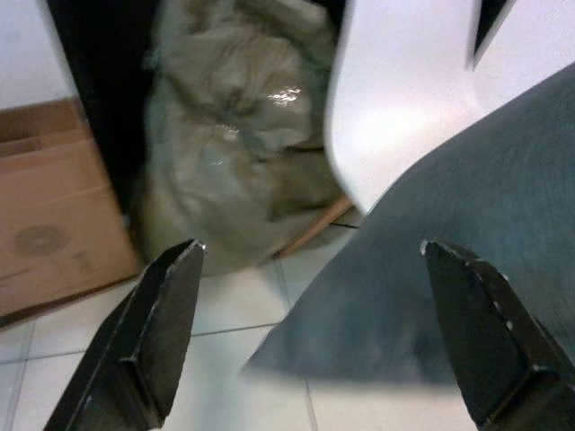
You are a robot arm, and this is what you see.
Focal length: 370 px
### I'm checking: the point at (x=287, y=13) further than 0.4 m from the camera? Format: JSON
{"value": true}

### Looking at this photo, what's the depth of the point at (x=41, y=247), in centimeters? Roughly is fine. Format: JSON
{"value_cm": 70}

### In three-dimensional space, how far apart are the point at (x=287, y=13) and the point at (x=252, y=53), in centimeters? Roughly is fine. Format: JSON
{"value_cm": 9}

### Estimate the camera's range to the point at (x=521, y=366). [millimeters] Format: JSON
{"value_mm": 69}

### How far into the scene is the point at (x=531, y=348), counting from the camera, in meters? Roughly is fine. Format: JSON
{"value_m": 0.07}

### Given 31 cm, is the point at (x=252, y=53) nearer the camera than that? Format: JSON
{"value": false}

